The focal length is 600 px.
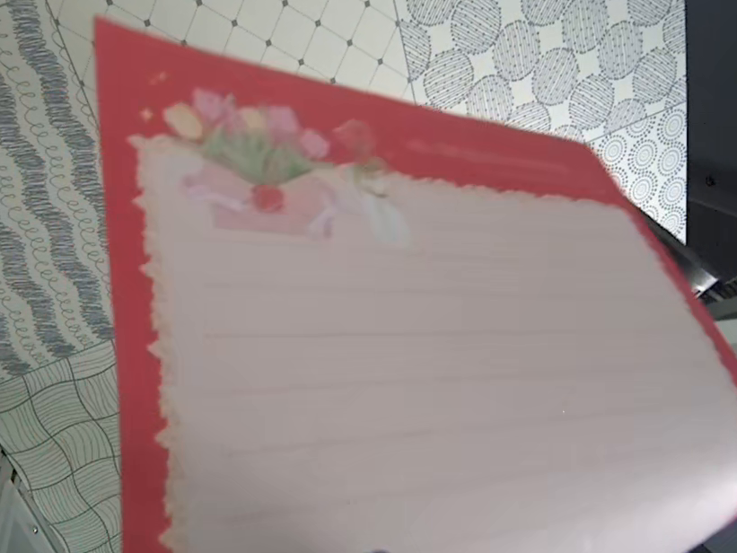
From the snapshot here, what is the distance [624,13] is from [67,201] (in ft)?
2.169

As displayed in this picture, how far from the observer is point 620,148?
0.824 metres

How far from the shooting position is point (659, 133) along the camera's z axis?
2.742ft

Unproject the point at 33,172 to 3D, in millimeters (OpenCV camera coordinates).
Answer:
(-351, -102, 575)

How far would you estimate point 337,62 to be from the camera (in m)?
0.652

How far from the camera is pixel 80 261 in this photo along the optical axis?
0.625 meters

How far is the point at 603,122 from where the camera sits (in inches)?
31.51

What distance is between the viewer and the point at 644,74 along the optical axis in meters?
0.797

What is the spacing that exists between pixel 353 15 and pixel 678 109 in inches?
17.36

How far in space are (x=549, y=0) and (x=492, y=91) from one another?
10.7cm

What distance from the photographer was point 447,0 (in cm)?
67.3

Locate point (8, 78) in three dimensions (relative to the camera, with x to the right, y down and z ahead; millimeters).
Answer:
(-356, -184, 536)

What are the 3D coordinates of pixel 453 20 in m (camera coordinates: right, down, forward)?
(0.087, -0.264, 0.683)

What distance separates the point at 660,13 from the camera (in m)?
0.774

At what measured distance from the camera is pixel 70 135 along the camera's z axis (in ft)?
1.889

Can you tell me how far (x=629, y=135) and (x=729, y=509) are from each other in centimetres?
70.9
